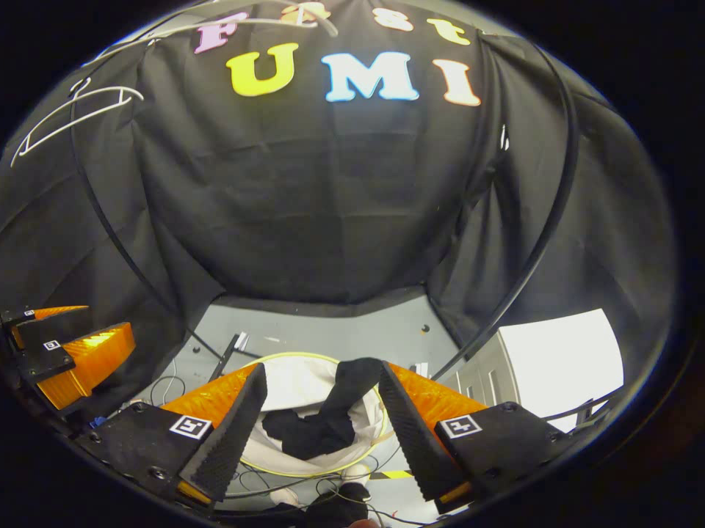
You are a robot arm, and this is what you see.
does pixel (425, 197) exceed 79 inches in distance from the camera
No

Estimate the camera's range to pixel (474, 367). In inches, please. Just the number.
18.7

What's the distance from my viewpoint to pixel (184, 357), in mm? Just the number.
825

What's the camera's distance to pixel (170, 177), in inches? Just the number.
26.5

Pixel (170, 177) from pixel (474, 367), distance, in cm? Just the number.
125.8

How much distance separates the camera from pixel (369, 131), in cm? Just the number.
70.1

